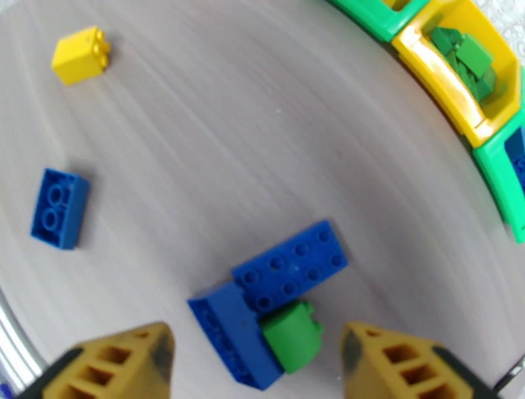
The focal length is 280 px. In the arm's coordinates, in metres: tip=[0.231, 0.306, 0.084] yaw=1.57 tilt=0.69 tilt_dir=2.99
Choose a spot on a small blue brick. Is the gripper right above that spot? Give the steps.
Small blue brick: at (275, 277)
Going straight down, the gripper lands at: (255, 313)
Offset right in the picture ≈ 0.012 m
Offset up in the picture ≈ 0.018 m
Picture right, in the arm's axes = (cos(yaw), sin(yaw)) = (cos(1.57), sin(1.57)) = (0.001, 1.000)
Picture up, in the arm's axes = (-sin(yaw), cos(yaw)) = (-1.000, 0.001)
Move = offset right * picture right + offset up * picture up = 0.012 * (0.001, 1.000) + 0.018 * (-1.000, 0.001) = (-0.018, 0.012) m
Goal = tip + move = (0.231, 0.306) + (-0.018, 0.012) = (0.213, 0.318) m
Length of the move = sqrt((-0.018)^2 + 0.012^2) = 0.022 m
Lined up (within 0.02 m)? 0.022 >= 0.02, so no
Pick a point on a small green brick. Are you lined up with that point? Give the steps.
Small green brick: at (291, 331)
Going straight down, the gripper lands at: (255, 313)
Offset right in the picture ≈ 0.019 m
Offset up in the picture ≈ -0.012 m
Picture right, in the arm's axes = (cos(yaw), sin(yaw)) = (cos(1.57), sin(1.57)) = (0.001, 1.000)
Picture up, in the arm's axes = (-sin(yaw), cos(yaw)) = (-1.000, 0.001)
Move = offset right * picture right + offset up * picture up = 0.019 * (0.001, 1.000) + (-0.012) * (-1.000, 0.001) = (0.012, 0.019) m
Goal = tip + move = (0.231, 0.306) + (0.012, 0.019) = (0.243, 0.325) m
Length of the move = sqrt(0.012^2 + 0.019^2) = 0.022 m
Lined up (within 0.02 m)? 0.022 >= 0.02, so no
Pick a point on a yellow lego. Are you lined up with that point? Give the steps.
Yellow lego: at (81, 58)
Going straight down, the gripper lands at: (255, 313)
Offset right in the picture ≈ -0.131 m
Offset up in the picture ≈ 0.165 m
Picture right, in the arm's axes = (cos(yaw), sin(yaw)) = (cos(1.57), sin(1.57)) = (0.001, 1.000)
Picture up, in the arm's axes = (-sin(yaw), cos(yaw)) = (-1.000, 0.001)
Move = offset right * picture right + offset up * picture up = -0.131 * (0.001, 1.000) + 0.165 * (-1.000, 0.001) = (-0.165, -0.131) m
Goal = tip + move = (0.231, 0.306) + (-0.165, -0.131) = (0.066, 0.175) m
Length of the move = sqrt((-0.165)^2 + (-0.131)^2) = 0.211 m
Lined up (within 0.02 m)? 0.211 >= 0.02, so no
